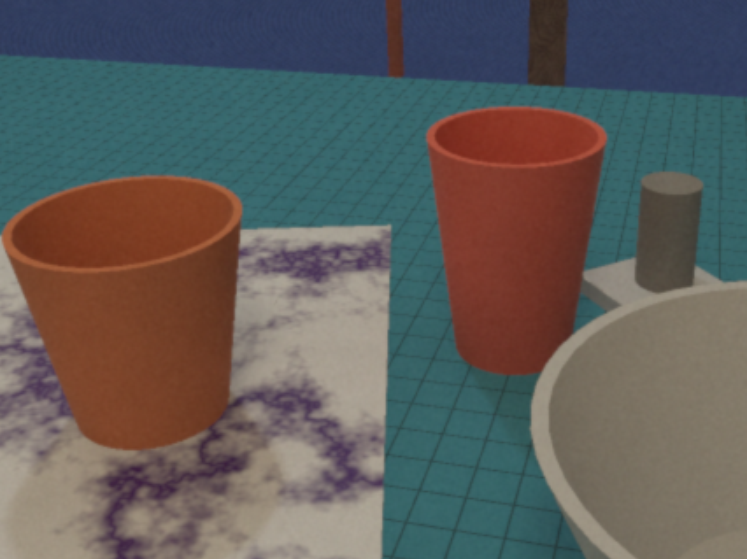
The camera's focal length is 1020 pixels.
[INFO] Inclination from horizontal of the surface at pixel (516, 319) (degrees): 84
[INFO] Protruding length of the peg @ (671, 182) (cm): 5
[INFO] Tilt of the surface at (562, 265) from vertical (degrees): 7
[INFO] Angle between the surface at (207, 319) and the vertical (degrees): 9
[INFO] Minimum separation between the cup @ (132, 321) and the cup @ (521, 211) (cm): 7
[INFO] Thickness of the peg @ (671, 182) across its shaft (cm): 3
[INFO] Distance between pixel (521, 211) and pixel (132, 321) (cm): 14
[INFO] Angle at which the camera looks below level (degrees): 28
